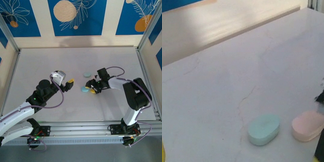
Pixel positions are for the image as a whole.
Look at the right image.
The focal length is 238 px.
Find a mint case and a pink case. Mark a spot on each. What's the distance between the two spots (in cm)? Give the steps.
Mint case: pixel (264, 130), depth ≈ 38.9 cm
Pink case: pixel (309, 125), depth ≈ 39.3 cm
Difference in the image plane ≈ 7.4 cm
Depth difference = 39.3 − 38.9 = 0.4 cm
Total distance = √(difference in the image plane² + depth difference²) = √(7.4² + 0.4²) = 7.4 cm
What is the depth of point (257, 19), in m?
0.77
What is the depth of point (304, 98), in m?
0.48
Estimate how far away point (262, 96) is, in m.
0.49
